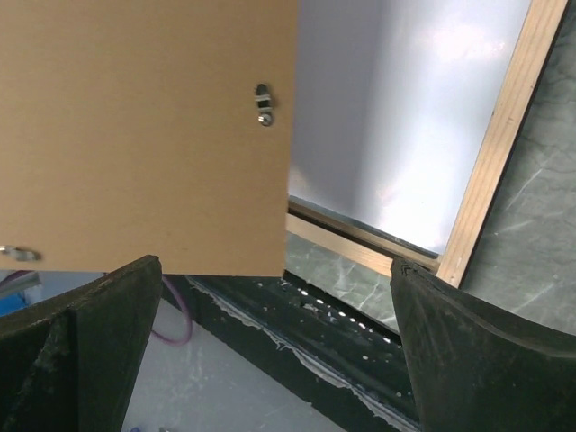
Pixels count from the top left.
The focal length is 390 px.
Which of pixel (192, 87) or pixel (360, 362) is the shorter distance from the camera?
pixel (192, 87)
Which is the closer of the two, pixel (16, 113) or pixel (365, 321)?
pixel (16, 113)
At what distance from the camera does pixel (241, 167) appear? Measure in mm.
approximately 225 millimeters
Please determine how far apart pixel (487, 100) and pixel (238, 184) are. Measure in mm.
approximately 153 millimeters
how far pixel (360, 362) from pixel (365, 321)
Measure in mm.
approximately 40 millimeters
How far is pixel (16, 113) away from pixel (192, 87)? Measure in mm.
approximately 97 millimeters
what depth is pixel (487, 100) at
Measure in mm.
approximately 225 millimeters
